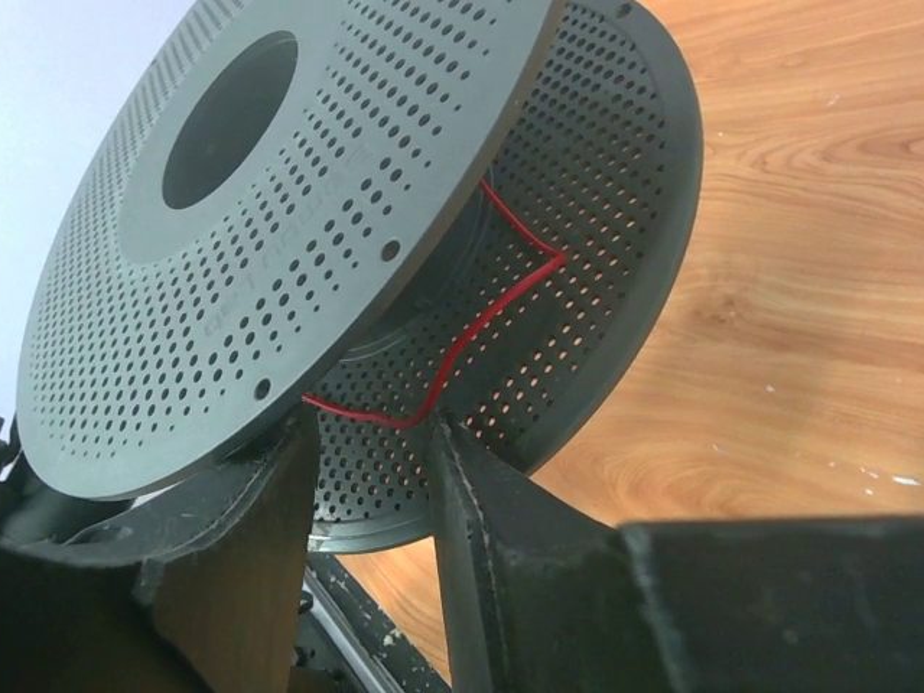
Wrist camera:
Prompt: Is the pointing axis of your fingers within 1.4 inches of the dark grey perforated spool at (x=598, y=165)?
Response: No.

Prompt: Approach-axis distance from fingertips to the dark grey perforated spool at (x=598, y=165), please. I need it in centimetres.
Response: 4.7 centimetres.

